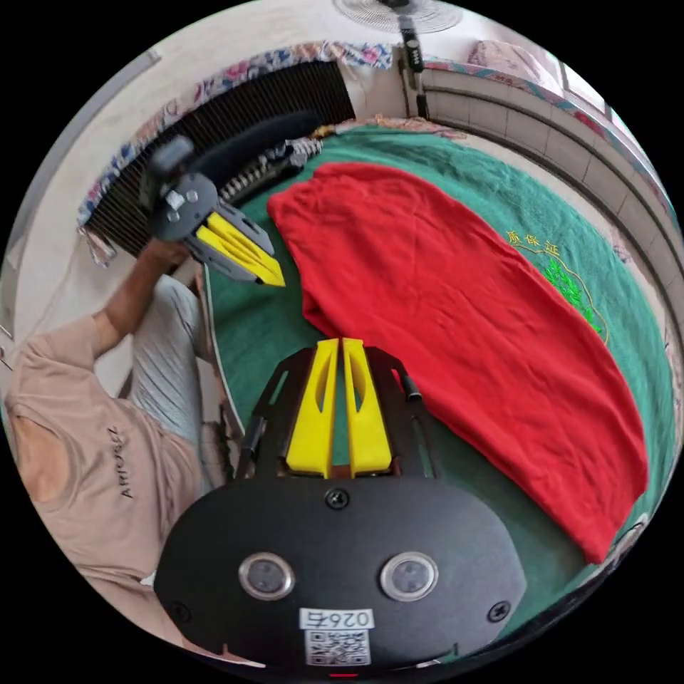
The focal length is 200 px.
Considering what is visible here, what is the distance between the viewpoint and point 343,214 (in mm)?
331

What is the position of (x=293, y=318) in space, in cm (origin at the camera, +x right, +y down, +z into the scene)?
(-7.7, -4.7, 30.6)

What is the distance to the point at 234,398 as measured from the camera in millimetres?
288

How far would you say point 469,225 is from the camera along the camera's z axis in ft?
0.881

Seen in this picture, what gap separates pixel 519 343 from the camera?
0.674ft

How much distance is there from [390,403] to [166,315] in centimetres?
47.4

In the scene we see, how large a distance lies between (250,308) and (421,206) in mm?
367

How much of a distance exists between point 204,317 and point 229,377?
0.178m

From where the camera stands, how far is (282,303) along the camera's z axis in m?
0.321

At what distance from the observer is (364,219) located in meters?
0.316

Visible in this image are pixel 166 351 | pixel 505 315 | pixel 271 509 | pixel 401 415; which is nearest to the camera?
pixel 271 509

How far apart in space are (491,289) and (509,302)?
1.30 inches

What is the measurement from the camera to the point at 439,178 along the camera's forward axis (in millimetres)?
349

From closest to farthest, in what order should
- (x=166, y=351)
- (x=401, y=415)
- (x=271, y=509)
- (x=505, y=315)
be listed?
(x=271, y=509) < (x=401, y=415) < (x=505, y=315) < (x=166, y=351)

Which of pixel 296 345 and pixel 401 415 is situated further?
pixel 296 345

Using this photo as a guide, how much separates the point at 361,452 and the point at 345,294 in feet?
0.816

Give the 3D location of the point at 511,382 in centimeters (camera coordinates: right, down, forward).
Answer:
(20.8, 4.3, 19.6)

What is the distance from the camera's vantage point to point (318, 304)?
28.4 cm

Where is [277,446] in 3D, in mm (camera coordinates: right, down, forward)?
(-23, 35, 65)

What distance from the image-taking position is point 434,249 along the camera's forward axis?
27.6 centimetres

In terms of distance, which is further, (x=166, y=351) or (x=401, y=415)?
(x=166, y=351)

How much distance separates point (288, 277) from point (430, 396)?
0.294 meters

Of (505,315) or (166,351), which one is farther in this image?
(166,351)
